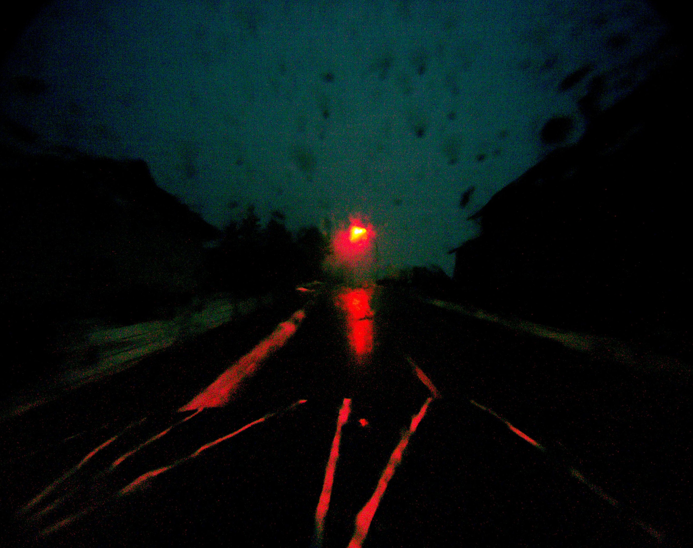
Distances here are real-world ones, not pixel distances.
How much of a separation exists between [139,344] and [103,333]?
2.94 meters

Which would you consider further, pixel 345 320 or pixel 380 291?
pixel 380 291

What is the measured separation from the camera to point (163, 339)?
5.62m

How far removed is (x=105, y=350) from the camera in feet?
16.2

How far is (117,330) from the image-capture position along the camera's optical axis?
7.48 meters

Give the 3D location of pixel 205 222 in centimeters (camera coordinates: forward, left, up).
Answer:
(1936, 1134, 431)

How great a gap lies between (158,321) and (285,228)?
1632 inches

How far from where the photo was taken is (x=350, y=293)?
20.3 metres

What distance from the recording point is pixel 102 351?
193 inches

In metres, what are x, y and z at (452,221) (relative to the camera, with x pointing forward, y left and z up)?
(1.60, -0.69, 0.36)

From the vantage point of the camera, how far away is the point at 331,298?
57.5ft

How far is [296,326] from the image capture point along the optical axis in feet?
25.6

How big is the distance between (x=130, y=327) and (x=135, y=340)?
263 centimetres

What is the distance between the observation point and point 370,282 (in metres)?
37.1

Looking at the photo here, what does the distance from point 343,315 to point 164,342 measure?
588 centimetres

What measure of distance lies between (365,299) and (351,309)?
381cm

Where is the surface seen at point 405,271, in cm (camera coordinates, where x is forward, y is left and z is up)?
(3713, -886, 76)

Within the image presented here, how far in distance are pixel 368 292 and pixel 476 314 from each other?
12.8 metres

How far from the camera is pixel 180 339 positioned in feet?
17.0
